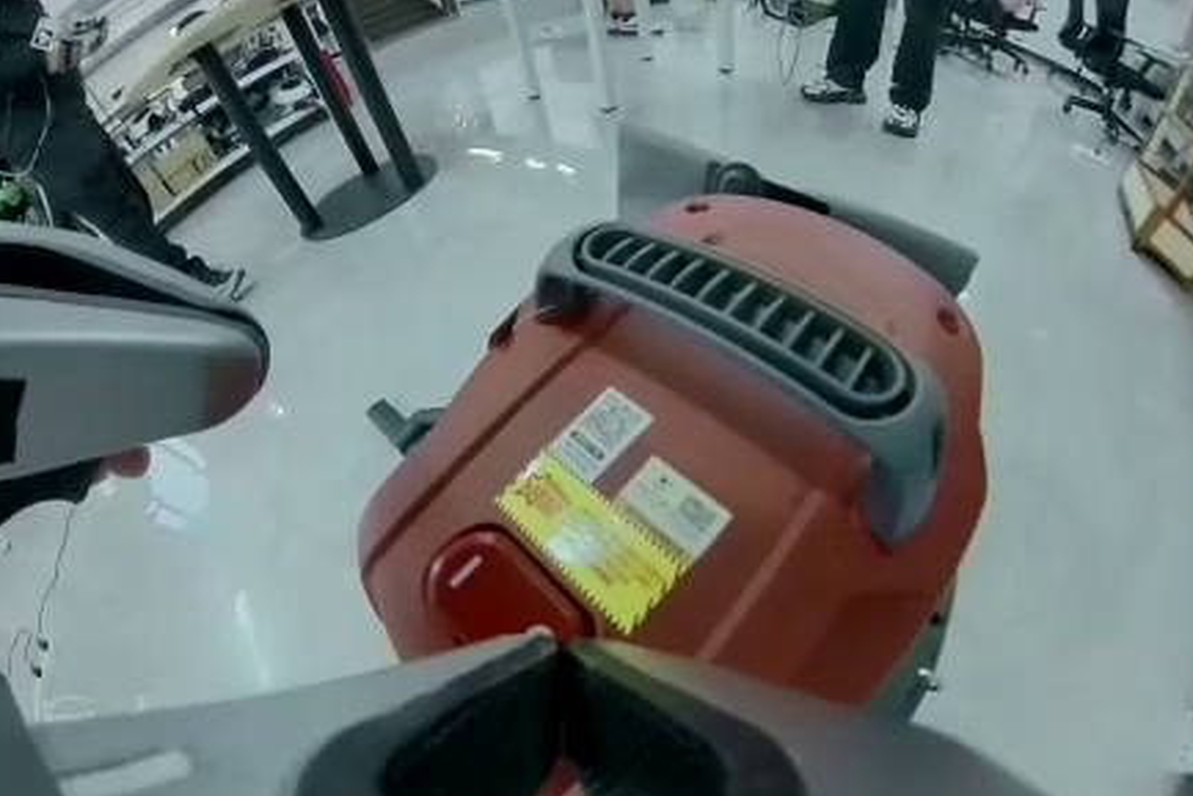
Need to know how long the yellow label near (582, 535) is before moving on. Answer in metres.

Approximately 0.058 m

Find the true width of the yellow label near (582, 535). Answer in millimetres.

Approximately 25 mm

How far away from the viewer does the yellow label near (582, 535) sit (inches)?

Approximately 4.8 in

